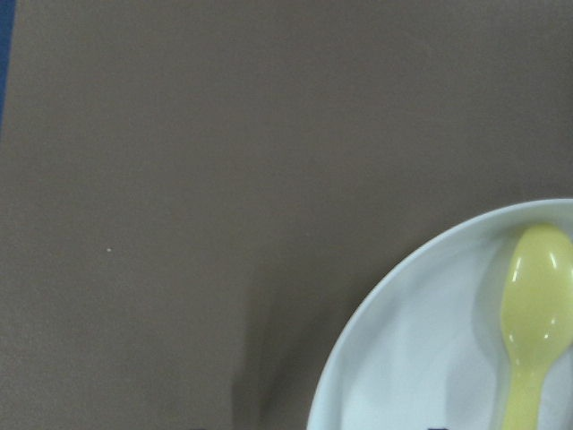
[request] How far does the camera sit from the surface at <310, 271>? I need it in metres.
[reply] 0.16
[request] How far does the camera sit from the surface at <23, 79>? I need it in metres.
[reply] 0.15
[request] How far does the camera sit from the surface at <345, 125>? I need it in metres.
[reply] 0.16
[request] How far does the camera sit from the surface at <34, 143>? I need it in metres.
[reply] 0.15
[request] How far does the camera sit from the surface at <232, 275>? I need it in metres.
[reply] 0.16
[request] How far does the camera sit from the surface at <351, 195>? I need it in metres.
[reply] 0.16
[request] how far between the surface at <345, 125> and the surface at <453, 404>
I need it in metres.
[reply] 0.12
